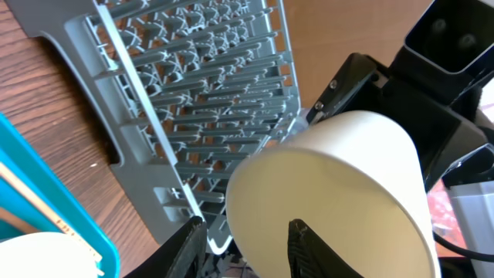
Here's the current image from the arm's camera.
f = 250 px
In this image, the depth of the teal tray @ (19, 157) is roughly 0.23 m.
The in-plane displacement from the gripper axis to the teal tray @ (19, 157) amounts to 0.21 m to the left and 0.04 m down.
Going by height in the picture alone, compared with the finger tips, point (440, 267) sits lower.
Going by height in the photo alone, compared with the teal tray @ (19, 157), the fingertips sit lower.
